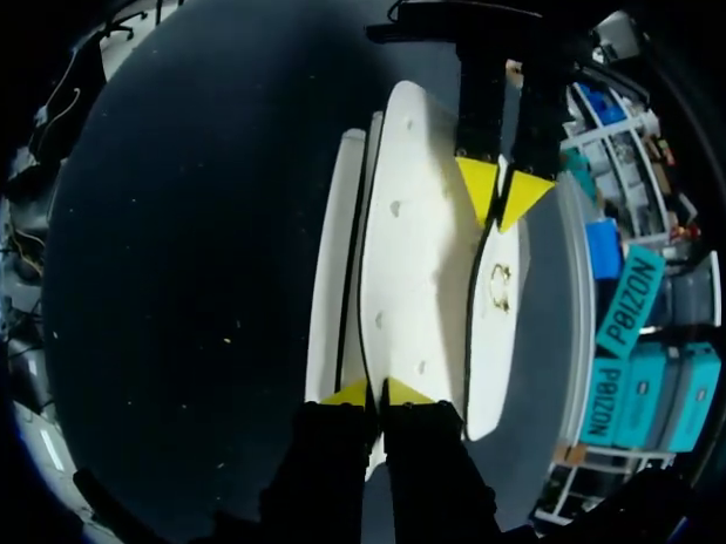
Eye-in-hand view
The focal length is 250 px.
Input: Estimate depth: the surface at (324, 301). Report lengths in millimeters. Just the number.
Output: 130
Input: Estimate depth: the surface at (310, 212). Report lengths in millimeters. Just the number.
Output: 135
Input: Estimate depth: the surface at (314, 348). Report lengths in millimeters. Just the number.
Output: 127
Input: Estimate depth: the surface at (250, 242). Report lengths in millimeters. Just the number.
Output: 118
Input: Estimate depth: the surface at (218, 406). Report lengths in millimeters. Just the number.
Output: 97
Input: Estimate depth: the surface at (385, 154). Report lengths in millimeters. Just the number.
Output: 112
